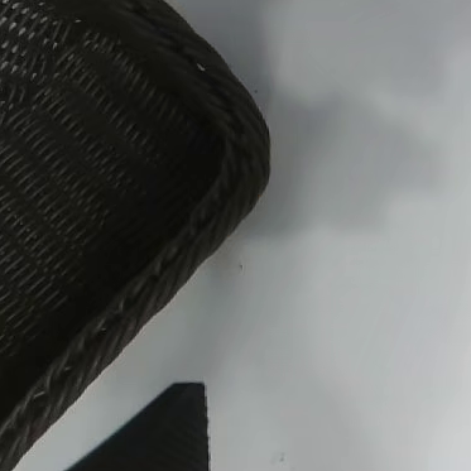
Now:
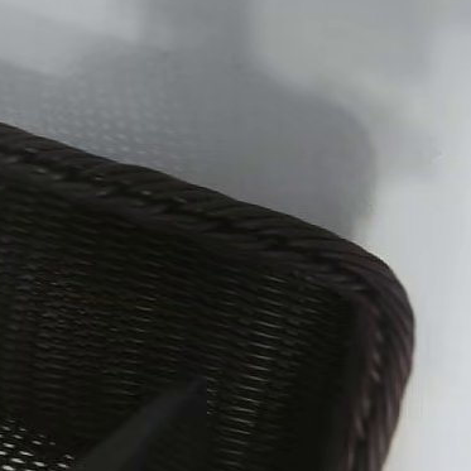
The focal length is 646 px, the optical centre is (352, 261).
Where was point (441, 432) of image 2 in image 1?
[459, 458]
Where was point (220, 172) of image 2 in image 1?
hidden
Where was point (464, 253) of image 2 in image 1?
out of view
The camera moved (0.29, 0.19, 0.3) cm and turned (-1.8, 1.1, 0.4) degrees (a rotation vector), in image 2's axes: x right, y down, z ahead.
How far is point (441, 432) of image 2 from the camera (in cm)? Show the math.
Same point in image 1: (459, 458)
Lens distortion: small
Corrected for the turn = (459, 458) rotated by (1.8, -1.1, -0.4) degrees = (447, 435)
Shift in x = 447 - 441 = 6 px, too small to triangulate
Depth ≈ 30.2 cm
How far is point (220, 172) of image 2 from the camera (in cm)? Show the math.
Same point in image 1: hidden, so can't triangulate
Depth ≈ 32.1 cm
